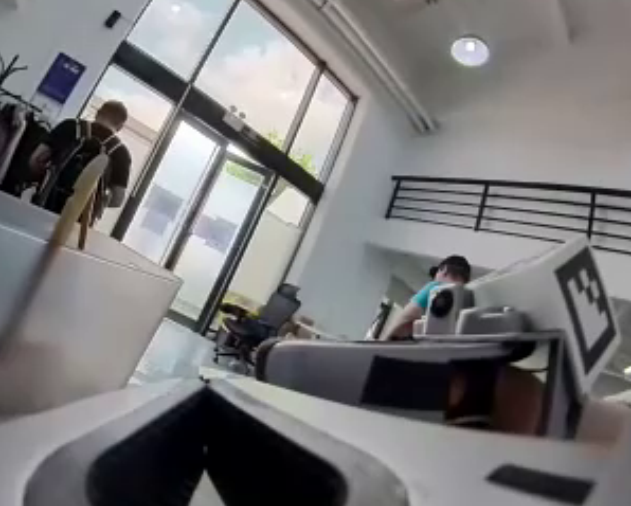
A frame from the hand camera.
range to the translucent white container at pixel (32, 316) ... 249 millimeters
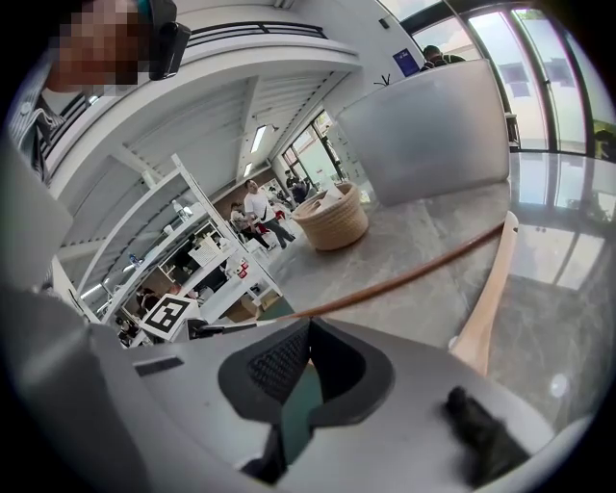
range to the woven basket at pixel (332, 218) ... 242 millimeters
